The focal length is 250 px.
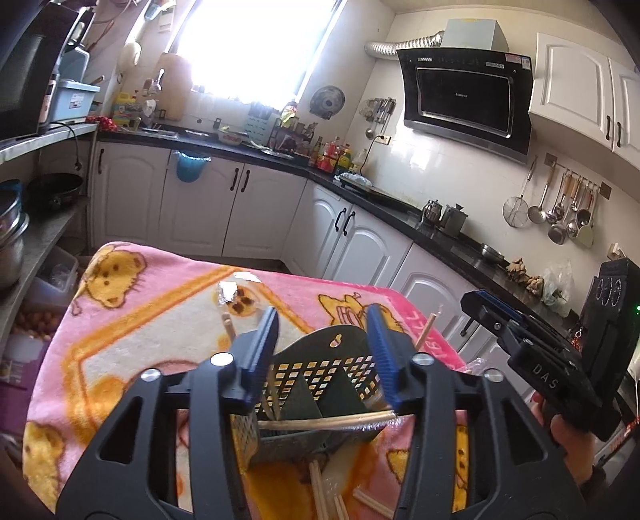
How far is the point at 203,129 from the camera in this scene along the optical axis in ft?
4.702

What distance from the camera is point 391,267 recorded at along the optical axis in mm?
973

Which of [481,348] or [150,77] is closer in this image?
[481,348]

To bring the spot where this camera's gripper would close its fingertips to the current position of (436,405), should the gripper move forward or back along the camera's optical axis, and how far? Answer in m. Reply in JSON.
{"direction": "back", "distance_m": 0.073}

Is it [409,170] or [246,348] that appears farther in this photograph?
[409,170]

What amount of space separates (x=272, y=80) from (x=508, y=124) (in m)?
1.651

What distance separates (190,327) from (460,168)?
151.1 centimetres

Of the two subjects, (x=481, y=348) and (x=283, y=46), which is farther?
(x=283, y=46)

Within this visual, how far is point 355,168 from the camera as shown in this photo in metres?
1.752

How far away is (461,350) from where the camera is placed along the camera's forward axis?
0.700m

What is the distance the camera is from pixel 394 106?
1.623 meters

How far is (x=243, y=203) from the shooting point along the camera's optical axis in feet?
4.367

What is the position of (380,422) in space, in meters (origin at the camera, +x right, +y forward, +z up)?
(0.041, 0.136, -0.114)

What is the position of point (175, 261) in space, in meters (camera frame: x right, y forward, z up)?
(-0.305, 0.459, -0.014)

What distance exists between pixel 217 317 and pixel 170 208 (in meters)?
1.017

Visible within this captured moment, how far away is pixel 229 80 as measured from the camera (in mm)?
1378

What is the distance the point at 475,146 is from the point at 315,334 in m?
1.494

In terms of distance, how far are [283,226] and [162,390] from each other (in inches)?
59.89

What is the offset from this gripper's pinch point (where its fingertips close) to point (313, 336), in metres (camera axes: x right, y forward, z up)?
(-0.005, 0.077, -0.037)

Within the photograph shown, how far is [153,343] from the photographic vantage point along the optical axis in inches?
10.81

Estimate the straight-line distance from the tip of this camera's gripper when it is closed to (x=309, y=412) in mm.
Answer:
128

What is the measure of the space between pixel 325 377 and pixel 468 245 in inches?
45.74

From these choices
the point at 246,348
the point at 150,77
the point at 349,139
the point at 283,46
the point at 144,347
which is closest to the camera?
the point at 246,348

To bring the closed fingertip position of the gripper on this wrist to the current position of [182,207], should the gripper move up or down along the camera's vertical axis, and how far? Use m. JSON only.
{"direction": "up", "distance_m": 0.289}

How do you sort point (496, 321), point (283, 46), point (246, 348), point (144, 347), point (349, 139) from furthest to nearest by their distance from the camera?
point (349, 139) → point (283, 46) → point (144, 347) → point (496, 321) → point (246, 348)

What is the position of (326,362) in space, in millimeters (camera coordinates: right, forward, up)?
(7, 233, -109)

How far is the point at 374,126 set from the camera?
5.783 feet
